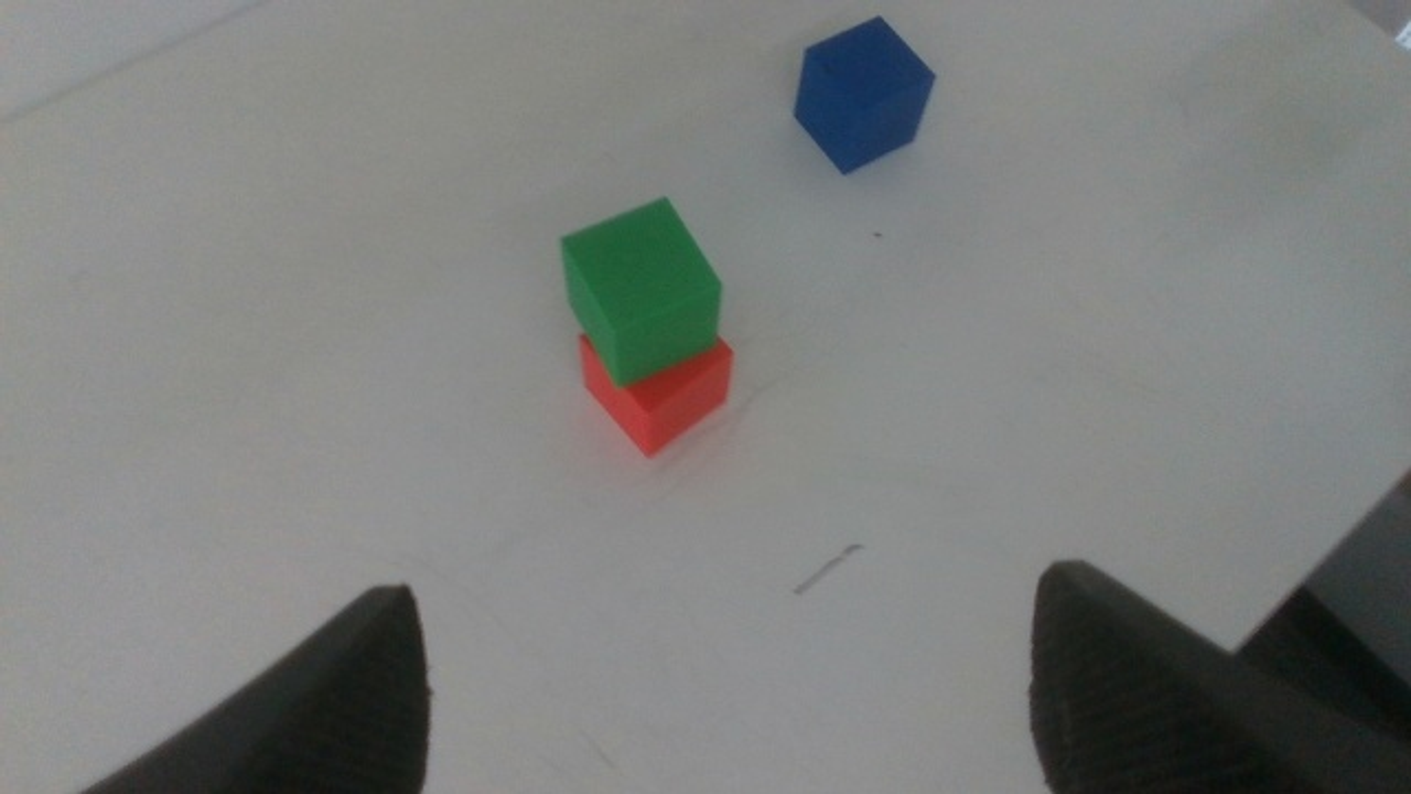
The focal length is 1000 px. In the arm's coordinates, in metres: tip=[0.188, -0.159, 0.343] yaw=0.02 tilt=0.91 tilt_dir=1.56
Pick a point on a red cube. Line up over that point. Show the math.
Red cube: pixel (669, 400)
Where the gripper would land: below the picture
Offset right in the picture ≈ -0.012 m
Offset up in the picture ≈ 0.184 m
Picture right, in the arm's axes = (cos(yaw), sin(yaw)) = (cos(0.02), sin(0.02)) = (1.000, 0.020)
Picture up, in the arm's axes = (-sin(yaw), cos(yaw)) = (-0.020, 1.000)
Move = offset right · picture right + offset up · picture up = -0.012 · (1.000, 0.020) + 0.184 · (-0.020, 1.000) = (-0.016, 0.184) m
Goal = tip + move = (0.188, -0.159) + (-0.016, 0.184) = (0.172, 0.025) m
Length of the move = √((-0.016)² + 0.184²) = 0.185 m
Lined up before the move (within 0.02 m)? 0.185 ≥ 0.02, so no
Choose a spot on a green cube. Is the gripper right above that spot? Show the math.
Green cube: pixel (644, 285)
Where the gripper would land: below the picture
Offset right in the picture ≈ -0.020 m
Offset up in the picture ≈ 0.203 m
Picture right, in the arm's axes = (cos(yaw), sin(yaw)) = (cos(0.02), sin(0.02)) = (1.000, 0.020)
Picture up, in the arm's axes = (-sin(yaw), cos(yaw)) = (-0.020, 1.000)
Move = offset right · picture right + offset up · picture up = -0.020 · (1.000, 0.020) + 0.203 · (-0.020, 1.000) = (-0.024, 0.203) m
Goal = tip + move = (0.188, -0.159) + (-0.024, 0.203) = (0.164, 0.044) m
Length of the move = √((-0.024)² + 0.203²) = 0.204 m
Lined up (within 0.02 m)? 0.204 ≥ 0.02, so no
